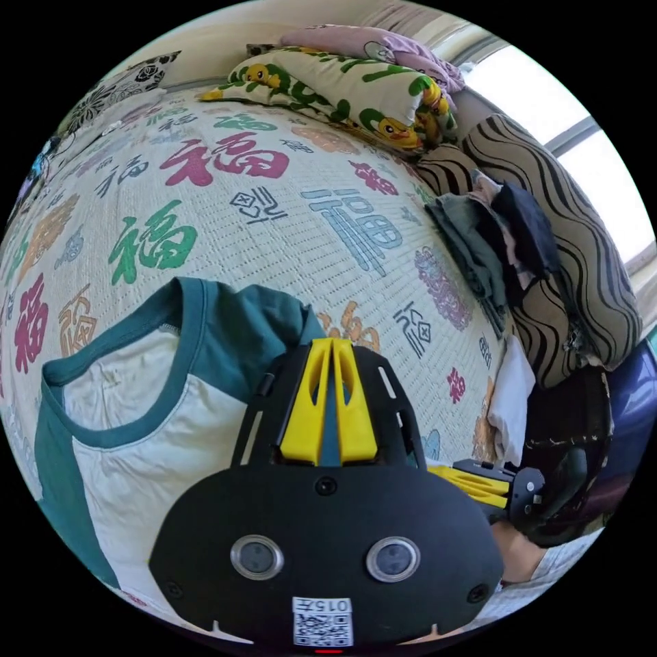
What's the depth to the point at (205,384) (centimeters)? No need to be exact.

The point at (205,384) sits about 15 centimeters away.

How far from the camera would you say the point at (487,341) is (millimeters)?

419 millimeters.

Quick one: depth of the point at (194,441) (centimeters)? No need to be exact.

That's 13 centimeters.

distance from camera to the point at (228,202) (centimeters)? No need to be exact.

Approximately 21 centimeters.

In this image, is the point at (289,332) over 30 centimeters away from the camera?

no

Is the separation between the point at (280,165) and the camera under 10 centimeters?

no

